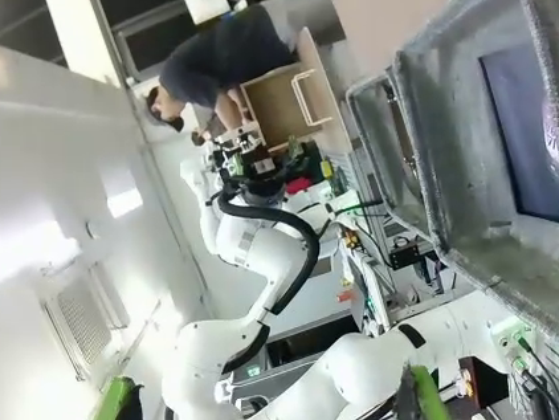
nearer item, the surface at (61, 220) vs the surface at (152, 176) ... the surface at (61, 220)
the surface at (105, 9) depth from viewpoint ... 4.8 m
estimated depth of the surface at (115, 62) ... 4.8 m
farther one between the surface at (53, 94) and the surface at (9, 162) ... the surface at (53, 94)
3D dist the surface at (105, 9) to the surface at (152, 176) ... 2.0 m
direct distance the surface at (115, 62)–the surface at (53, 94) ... 1.5 m
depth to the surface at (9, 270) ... 2.2 m
